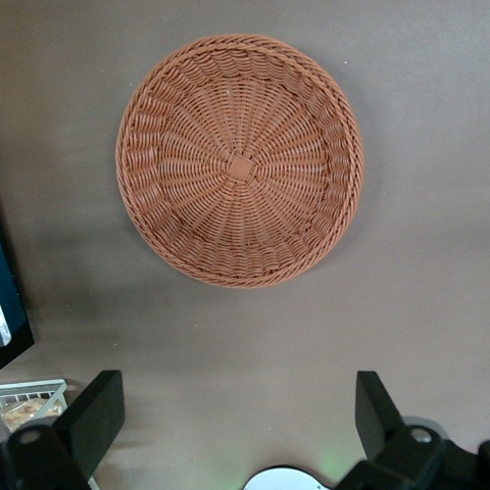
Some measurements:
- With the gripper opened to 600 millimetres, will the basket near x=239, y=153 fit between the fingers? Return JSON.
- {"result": true}
